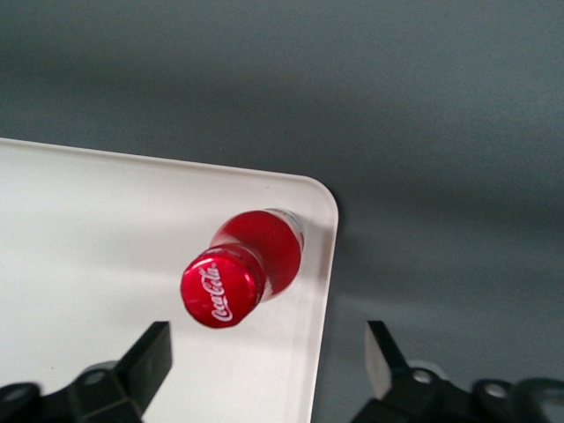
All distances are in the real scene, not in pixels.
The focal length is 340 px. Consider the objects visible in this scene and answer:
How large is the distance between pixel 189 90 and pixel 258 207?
12.1 cm

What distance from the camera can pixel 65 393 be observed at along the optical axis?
97 mm

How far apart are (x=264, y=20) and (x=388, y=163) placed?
0.166m

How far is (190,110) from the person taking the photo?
0.301 meters

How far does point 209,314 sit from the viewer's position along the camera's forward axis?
5.63 inches

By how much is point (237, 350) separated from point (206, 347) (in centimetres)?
2.8

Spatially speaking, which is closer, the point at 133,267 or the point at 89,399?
the point at 89,399

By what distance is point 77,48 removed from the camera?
0.995 ft

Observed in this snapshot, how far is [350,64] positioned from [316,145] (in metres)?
0.077

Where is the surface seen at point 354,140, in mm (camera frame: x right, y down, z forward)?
(60, -63, 297)

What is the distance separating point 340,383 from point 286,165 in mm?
200

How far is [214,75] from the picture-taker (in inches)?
11.80

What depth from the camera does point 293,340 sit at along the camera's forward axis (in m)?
0.301

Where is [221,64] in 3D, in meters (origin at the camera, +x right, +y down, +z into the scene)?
(-0.057, -0.131, 0.299)

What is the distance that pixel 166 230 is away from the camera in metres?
0.303

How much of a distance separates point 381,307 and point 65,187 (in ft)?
0.996

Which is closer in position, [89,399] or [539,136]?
[89,399]

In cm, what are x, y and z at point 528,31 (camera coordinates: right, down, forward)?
(20.9, -15.6, 29.0)

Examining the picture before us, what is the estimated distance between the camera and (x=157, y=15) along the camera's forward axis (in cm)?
30.0

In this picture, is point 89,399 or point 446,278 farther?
point 446,278

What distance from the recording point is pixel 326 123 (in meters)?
0.297
